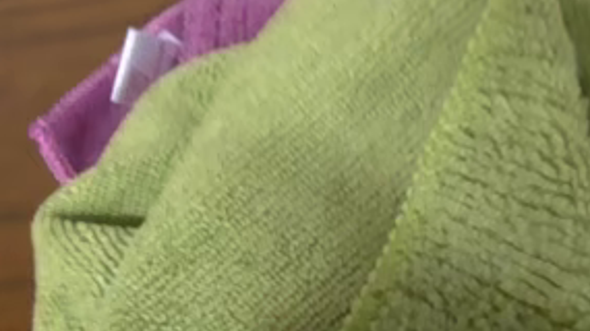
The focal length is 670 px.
Q: Say the depth of the spot at (435,185). Give it in mm. Just the number.
A: 102
Q: Say the depth of the spot at (348,85). Give it in mm. Just the number.
A: 126
Q: Say the depth of the spot at (309,319). Give it in mm. Just the number.
A: 110
Q: Say the depth of the spot at (94,27). Give it in mm. Just the number.
A: 235
Q: Say the depth of the spot at (570,158). Give it in mm. Just the number.
A: 99
Q: Say the depth of the spot at (539,116). Give it in mm. Just the number.
A: 102
